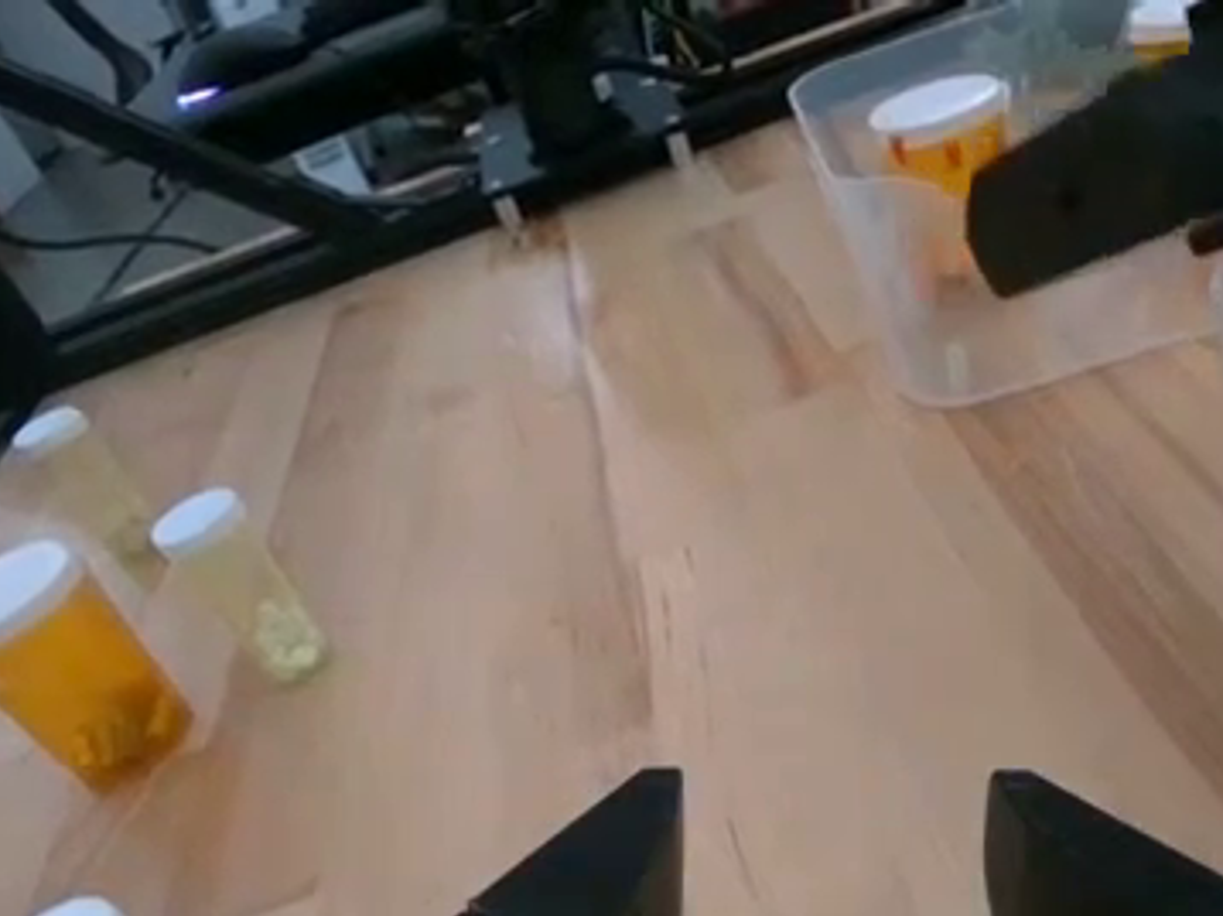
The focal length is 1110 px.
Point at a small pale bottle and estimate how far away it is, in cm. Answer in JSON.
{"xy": [210, 541], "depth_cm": 32.0}
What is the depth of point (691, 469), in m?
0.38
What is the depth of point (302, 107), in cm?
98.0
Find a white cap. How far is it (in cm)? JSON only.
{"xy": [5, 596], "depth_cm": 31.1}
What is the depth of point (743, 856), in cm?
24.8
